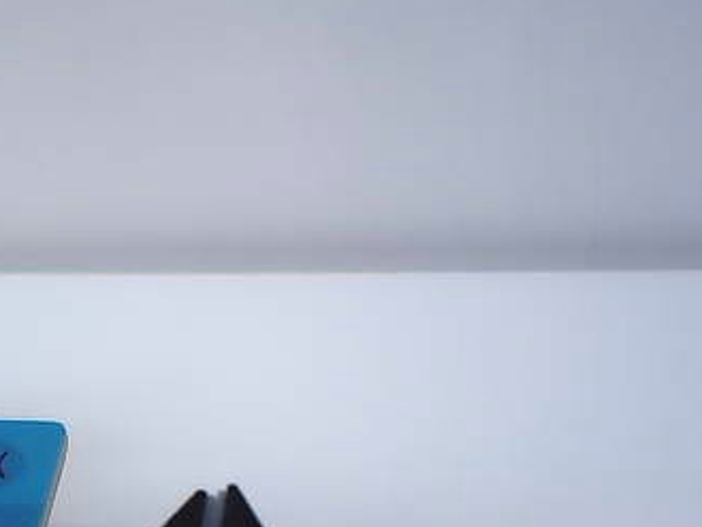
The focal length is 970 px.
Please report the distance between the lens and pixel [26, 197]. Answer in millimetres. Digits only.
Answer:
604
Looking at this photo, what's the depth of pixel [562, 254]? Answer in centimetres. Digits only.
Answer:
60.5
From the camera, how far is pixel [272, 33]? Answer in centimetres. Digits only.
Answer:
54.5
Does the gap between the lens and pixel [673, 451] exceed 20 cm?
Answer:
yes
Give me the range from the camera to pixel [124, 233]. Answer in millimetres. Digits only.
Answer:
615
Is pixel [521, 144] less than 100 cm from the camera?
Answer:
yes
